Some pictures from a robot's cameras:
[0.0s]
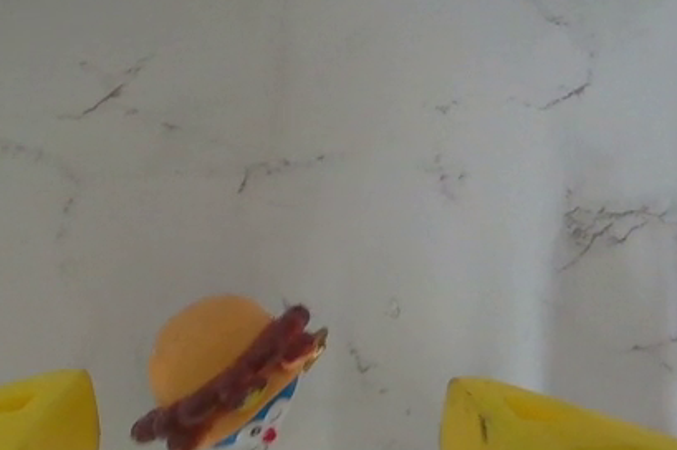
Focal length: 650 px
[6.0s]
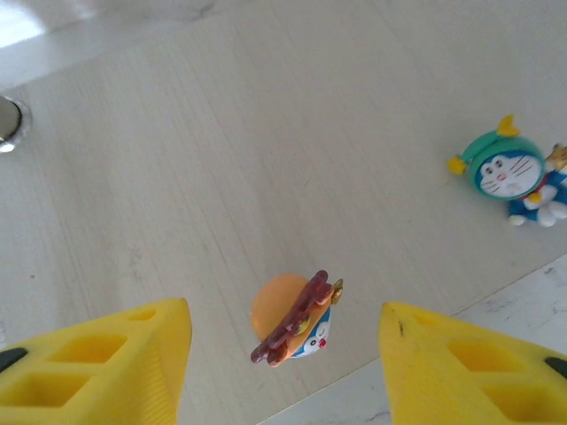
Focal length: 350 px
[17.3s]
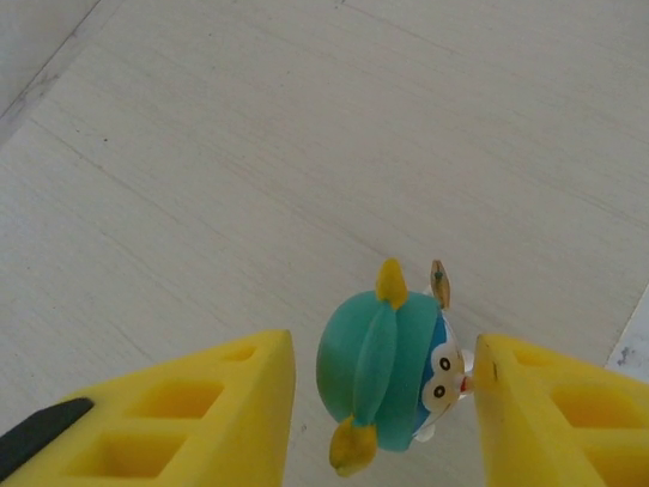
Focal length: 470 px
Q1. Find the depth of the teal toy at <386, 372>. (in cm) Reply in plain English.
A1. Close to 7.6 cm.

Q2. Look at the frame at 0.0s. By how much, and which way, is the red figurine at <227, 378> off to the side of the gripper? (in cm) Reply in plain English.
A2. Roughly 0.8 cm left for the red figurine at <227, 378>.

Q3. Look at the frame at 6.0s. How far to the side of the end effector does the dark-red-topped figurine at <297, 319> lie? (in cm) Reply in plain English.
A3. Roughly 0.3 cm right.

